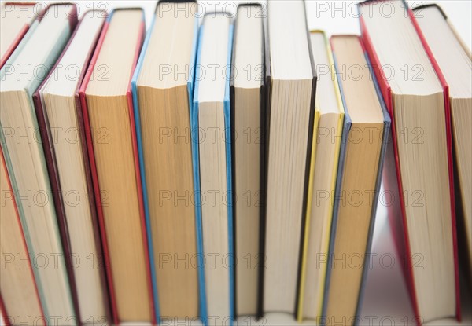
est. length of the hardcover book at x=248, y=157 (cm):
22.7
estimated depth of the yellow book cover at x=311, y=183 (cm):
56.3
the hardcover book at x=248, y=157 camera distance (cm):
56.5
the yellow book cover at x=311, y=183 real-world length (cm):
21.3
